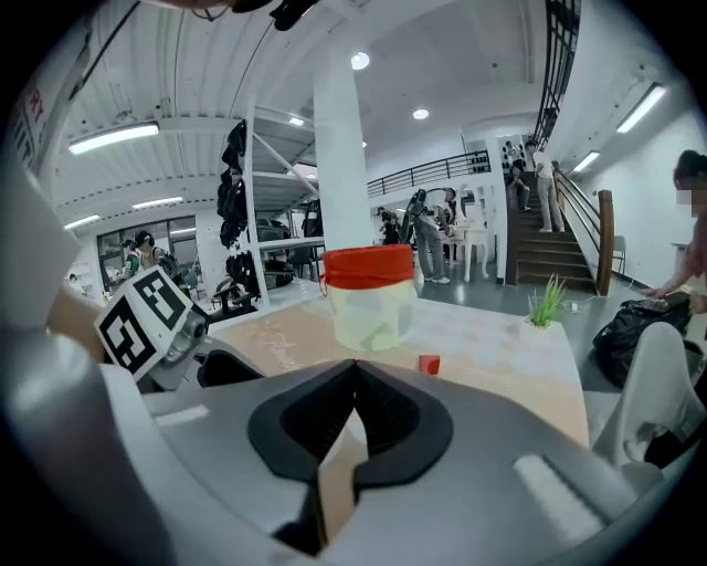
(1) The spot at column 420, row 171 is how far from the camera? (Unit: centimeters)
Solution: 565.3 centimeters from the camera.
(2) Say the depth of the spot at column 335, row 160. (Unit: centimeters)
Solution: 88.1 centimeters.
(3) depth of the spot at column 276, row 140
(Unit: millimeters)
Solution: Somewhere near 1023 millimeters.
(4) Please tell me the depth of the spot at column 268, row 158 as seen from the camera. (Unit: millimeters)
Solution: Estimated at 1267 millimeters.
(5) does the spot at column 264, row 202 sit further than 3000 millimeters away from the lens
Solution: No.
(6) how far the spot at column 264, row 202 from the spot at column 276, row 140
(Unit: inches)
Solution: Estimated: 22.7 inches.
